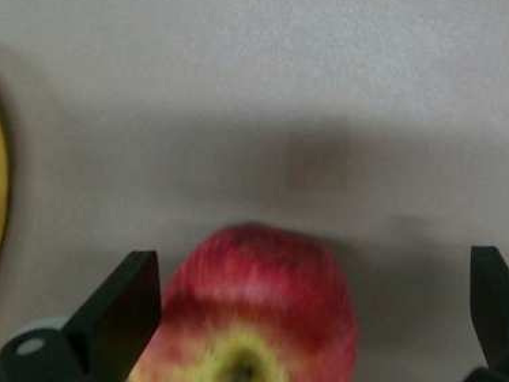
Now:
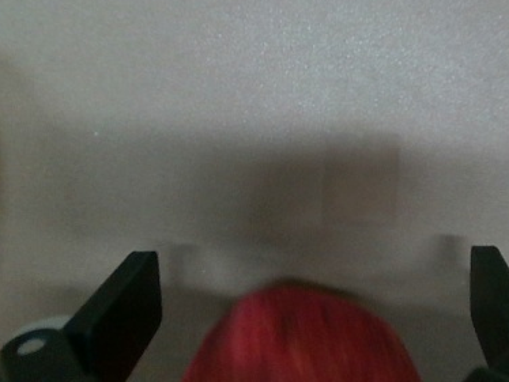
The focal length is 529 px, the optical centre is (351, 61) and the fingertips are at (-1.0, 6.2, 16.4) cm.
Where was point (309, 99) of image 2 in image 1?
[276, 90]
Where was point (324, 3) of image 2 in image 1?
[287, 11]
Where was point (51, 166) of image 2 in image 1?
[67, 146]
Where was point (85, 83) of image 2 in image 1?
[93, 79]
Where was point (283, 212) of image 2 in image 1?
[257, 186]
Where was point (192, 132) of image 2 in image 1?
[181, 118]
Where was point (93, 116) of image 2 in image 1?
[100, 106]
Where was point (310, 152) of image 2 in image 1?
[277, 135]
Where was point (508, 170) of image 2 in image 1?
[437, 147]
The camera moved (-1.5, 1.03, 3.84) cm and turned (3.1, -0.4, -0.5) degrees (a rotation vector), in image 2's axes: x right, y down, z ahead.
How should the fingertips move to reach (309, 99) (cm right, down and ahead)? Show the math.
In image 1: (276, 90)
Lens distortion: small
With the camera's turn undone = (276, 90) rotated by (-3.1, 0.4, 0.5) degrees = (279, 118)
Shift in x = 279 − 309 = -30 px
Pixels from centre = 279 − 351 = -72 px
Depth = (focal length × move right − pixels from centre × move ahead) / shift = (529 × (-1.5) − (-72) × 3.84) / (-30) = (-793.5 − (-276.48)) / (-30) = -517.02 / (-30) = 17.2 cm
Right of the camera = (x − centre x) × depth / focal length = (309 − 351) × 17.2 / 529 = -1.4 cm
Down from the camera = (y − centre y) × depth / focal length = (99 − 61) × 17.2 / 529 = 1.2 cm
From the fingertips = (right, down, depth) − fingertips = (-1.4, 1.2, 17.2) − (-1.0, 6.2, 16.4) = (-0.4, -5.0, 0.8) cm
Between the fingers? no
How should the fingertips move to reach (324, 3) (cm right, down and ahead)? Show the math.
In image 1: (287, 11)
Lens distortion: small
With the camera's turn undone = (287, 11) rotated by (-3.1, 0.4, 0.5) degrees = (291, 39)
Shift in y = 39 − 3 = 36 px
Pixels from centre = 39 − 61 = -22 px
Depth = (focal length × move down − pixels from centre × move ahead) / shift = (529 × 1.03 − (-22) × 3.84) / 36 = (544.87 − (-84.48)) / 36 = 629.35 / 36 = 17.5 cm
Right of the camera = (x − centre x) × depth / focal length = (324 − 351) × 17.5 / 529 = -0.9 cm
Down from the camera = (y − centre y) × depth / focal length = (3 − 61) × 17.5 / 529 = -1.9 cm
From the fingertips = (right, down, depth) − fingertips = (-0.9, -1.9, 17.5) − (-1.0, 6.2, 16.4) = (0.1, -8.1, 1.1) cm
Between the fingers? no
